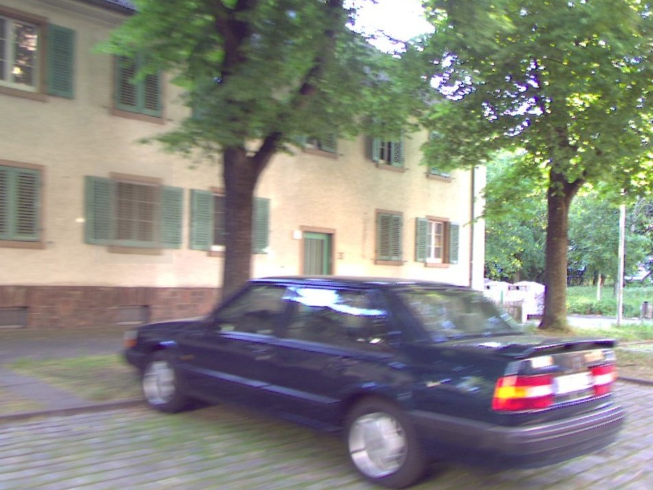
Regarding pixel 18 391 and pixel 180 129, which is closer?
pixel 18 391

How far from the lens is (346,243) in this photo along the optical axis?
19.4 metres

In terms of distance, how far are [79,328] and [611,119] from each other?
34.3ft

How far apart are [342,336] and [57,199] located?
30.5 feet

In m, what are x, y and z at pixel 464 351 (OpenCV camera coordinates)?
(0.86, 0.66, 4.44)

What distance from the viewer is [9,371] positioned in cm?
776

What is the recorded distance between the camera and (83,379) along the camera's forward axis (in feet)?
24.5

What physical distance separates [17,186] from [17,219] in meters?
0.63

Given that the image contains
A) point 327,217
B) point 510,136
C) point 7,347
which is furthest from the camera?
point 327,217

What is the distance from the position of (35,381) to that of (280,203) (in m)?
10.9

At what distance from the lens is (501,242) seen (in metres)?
46.6

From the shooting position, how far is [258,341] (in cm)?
567

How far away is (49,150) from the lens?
515 inches

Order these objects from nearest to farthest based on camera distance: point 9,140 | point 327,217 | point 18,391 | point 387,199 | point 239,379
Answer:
point 239,379, point 18,391, point 9,140, point 327,217, point 387,199

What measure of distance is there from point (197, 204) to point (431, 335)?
459 inches

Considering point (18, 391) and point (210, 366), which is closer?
point (210, 366)

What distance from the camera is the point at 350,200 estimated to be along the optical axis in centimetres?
1960

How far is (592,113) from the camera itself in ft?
50.7

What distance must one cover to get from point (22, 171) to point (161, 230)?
330 cm

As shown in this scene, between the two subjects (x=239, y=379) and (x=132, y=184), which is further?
(x=132, y=184)

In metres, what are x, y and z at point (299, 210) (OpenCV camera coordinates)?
(-0.75, -0.87, 18.12)

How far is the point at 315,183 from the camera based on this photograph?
18.5m

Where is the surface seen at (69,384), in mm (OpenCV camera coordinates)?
(-2841, 1476, 7213)
